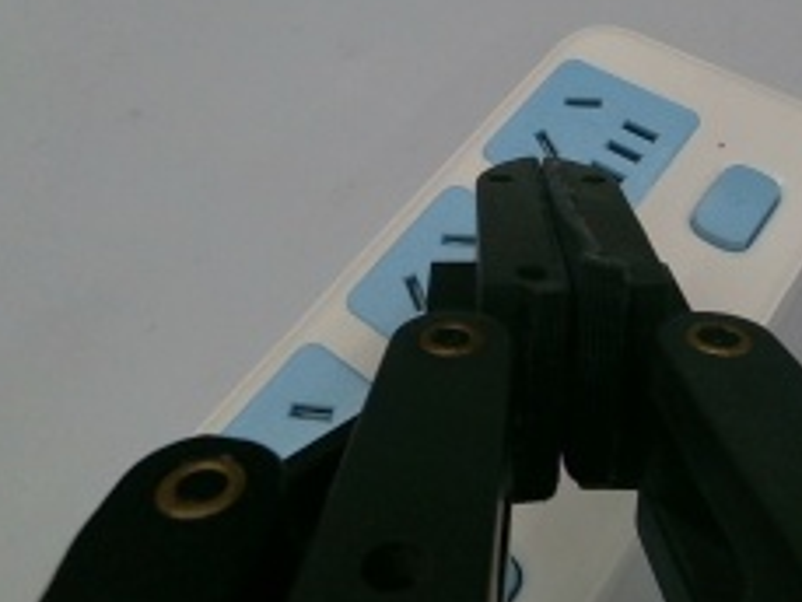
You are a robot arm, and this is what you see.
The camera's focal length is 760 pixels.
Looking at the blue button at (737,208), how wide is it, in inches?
Approximately 0.5 in
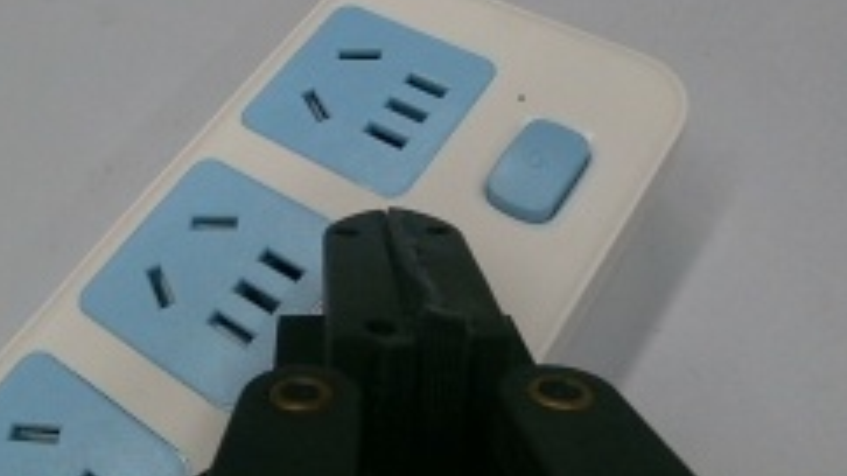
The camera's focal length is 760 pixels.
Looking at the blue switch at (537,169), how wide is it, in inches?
Approximately 0.5 in
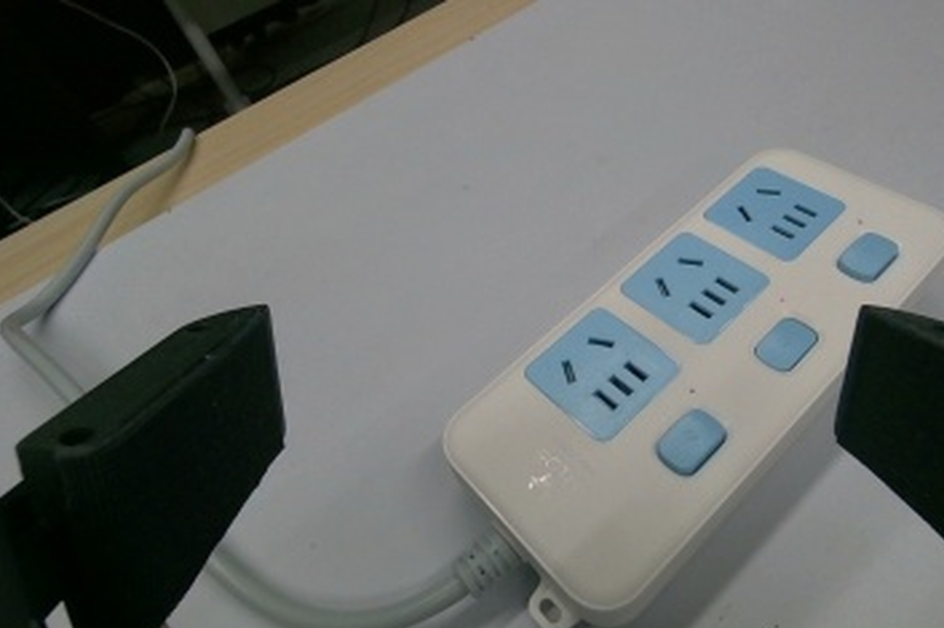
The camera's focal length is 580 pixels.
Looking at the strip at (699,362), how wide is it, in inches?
Approximately 2.7 in
